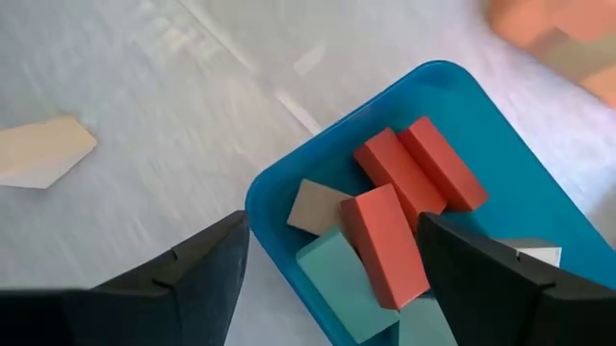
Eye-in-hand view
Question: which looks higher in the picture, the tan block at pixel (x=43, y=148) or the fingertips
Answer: The tan block at pixel (x=43, y=148)

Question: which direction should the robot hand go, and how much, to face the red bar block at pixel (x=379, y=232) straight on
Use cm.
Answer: Right 2.7 centimetres, then down 3.0 centimetres

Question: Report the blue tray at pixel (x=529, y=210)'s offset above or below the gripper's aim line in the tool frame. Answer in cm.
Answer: Down 2.0 centimetres

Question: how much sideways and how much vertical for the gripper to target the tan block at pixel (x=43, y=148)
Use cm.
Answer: Left 16.6 centimetres, then up 0.5 centimetres

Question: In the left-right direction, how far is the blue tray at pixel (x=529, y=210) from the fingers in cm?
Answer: Right 10.7 centimetres

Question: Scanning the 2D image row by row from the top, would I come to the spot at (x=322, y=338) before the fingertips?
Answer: No

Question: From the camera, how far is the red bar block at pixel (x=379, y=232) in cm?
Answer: 16.2 centimetres

